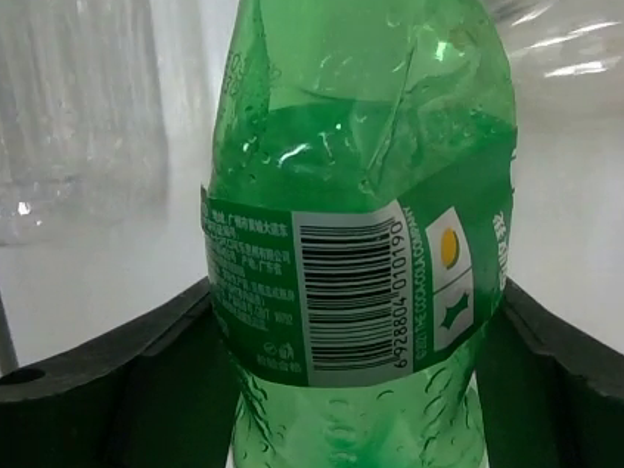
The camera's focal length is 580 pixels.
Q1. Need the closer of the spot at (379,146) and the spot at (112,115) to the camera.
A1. the spot at (379,146)

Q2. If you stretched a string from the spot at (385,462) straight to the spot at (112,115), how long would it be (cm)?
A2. about 16.4 centimeters

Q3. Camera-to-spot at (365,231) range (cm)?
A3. about 8.4 centimeters

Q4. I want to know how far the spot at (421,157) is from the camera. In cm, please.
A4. about 8.5 centimeters

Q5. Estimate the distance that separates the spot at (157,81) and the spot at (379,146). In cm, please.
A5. about 14.8 centimeters

